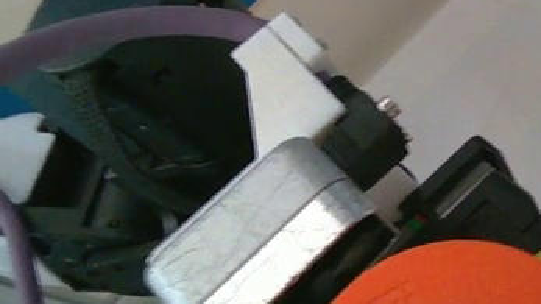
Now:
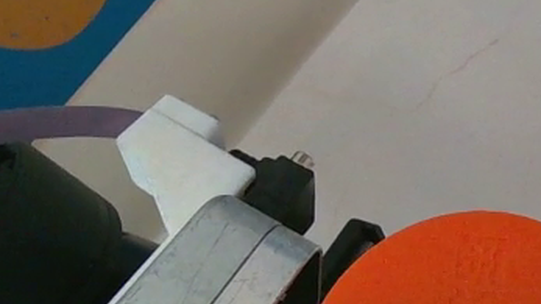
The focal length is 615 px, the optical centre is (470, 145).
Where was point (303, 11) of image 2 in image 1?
out of view
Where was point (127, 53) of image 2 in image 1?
out of view
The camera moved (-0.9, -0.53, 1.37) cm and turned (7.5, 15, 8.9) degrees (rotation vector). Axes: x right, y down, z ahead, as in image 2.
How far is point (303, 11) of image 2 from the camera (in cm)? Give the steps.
Same point in image 1: out of view, so can't triangulate
Depth by eye ≈ 70.7 cm
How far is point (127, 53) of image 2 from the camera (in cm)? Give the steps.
Same point in image 1: out of view, so can't triangulate
Depth by eye ≈ 60.1 cm
